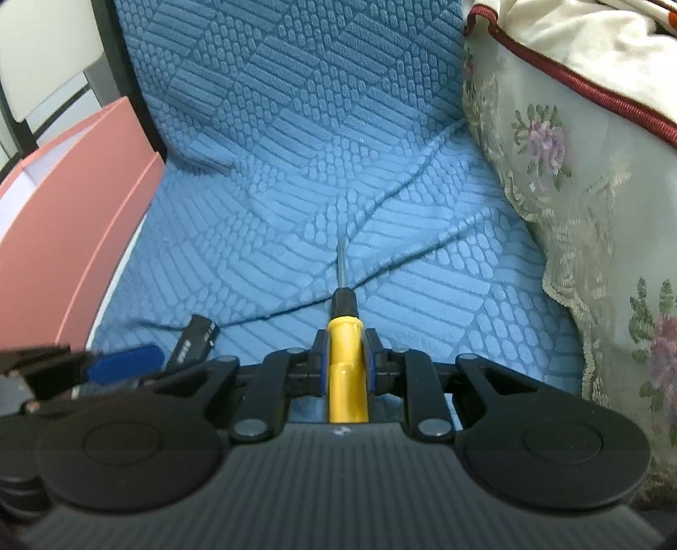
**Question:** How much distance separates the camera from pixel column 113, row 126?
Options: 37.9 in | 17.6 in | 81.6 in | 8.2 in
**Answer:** 8.2 in

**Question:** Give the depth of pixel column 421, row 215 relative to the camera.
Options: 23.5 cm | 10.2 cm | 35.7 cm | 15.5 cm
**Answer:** 23.5 cm

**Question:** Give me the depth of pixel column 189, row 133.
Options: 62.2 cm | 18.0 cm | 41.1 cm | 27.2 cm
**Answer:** 27.2 cm

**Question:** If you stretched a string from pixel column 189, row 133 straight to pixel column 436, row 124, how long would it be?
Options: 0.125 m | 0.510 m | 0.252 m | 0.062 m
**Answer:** 0.252 m

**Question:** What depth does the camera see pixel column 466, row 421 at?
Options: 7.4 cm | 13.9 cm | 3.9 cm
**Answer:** 7.4 cm

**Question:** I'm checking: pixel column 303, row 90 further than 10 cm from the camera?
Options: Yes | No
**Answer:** Yes

